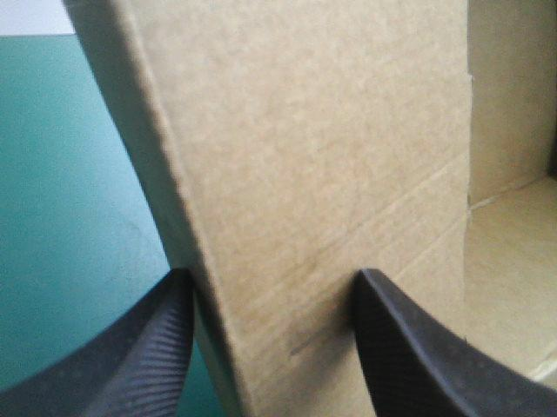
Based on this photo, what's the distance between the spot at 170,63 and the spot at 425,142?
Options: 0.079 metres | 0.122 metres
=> 0.079 metres
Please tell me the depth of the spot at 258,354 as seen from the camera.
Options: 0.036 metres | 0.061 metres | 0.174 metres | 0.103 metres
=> 0.103 metres
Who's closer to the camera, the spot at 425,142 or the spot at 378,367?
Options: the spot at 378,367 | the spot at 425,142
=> the spot at 378,367
